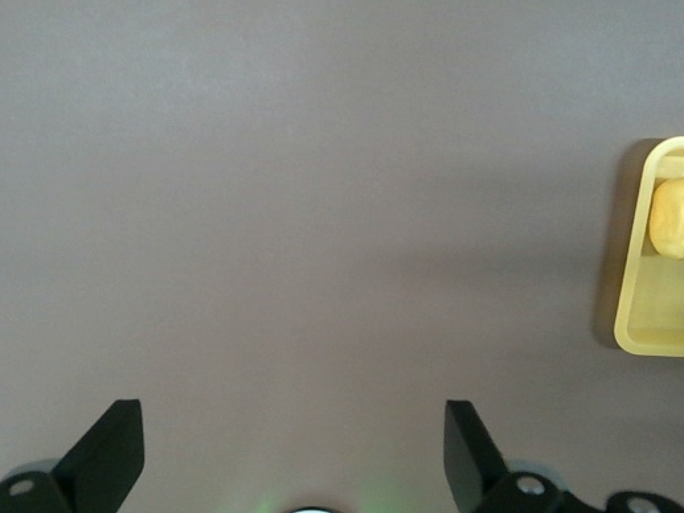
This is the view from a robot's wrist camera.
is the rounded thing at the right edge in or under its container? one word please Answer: in
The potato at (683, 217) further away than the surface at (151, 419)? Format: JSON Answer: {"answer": false}
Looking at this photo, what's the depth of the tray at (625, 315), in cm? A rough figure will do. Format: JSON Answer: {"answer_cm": 63}
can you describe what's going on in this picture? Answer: it's a view of a mostly empty, plain greyish surface with two black gripper fingers poking in at the bottom. at the right edge there's part of a pale yellow container holding a rounded yellow-orange thing that looks like a potato.
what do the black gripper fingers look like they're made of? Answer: they look like they're made of hard black plastic or painted metal, with metal screws.
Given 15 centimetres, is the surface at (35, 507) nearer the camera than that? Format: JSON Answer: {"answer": true}
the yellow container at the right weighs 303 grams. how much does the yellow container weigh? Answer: 303 grams
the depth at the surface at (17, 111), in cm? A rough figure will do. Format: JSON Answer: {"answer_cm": 60}
